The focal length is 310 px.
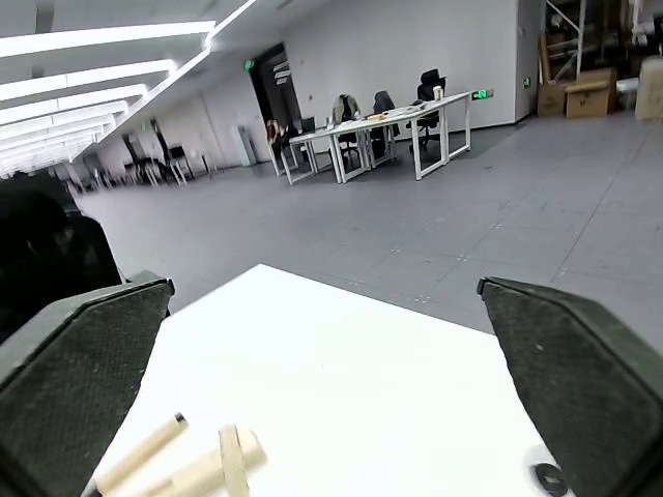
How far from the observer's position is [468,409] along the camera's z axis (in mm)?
324

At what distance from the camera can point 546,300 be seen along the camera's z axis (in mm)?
70

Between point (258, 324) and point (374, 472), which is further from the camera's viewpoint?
point (258, 324)

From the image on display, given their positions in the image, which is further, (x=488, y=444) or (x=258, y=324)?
(x=258, y=324)

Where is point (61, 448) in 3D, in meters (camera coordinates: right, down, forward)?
(-0.047, 0.032, 0.055)

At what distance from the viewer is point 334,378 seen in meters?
0.412

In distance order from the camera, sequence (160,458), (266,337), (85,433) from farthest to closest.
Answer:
1. (266,337)
2. (160,458)
3. (85,433)

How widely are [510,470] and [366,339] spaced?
8.84 inches

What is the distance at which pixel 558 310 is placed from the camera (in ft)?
0.216

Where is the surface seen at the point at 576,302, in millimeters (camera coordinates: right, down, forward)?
(52, 7, 66)

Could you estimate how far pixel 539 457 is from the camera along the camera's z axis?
10.64 inches

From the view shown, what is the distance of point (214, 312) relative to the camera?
26.04 inches

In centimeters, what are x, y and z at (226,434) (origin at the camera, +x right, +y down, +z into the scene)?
(-12.1, 19.8, 37.6)

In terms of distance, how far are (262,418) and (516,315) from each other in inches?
14.81

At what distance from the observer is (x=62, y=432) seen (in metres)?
0.055

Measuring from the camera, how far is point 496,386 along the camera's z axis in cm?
33.7

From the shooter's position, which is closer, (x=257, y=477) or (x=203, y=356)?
(x=257, y=477)

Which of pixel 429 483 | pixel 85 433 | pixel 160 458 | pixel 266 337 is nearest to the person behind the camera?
pixel 85 433

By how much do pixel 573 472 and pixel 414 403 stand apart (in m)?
0.308

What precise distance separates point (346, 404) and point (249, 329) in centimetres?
26.0

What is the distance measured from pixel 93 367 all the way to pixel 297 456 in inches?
12.78

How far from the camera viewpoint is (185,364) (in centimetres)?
53.1

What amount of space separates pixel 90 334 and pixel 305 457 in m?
0.325
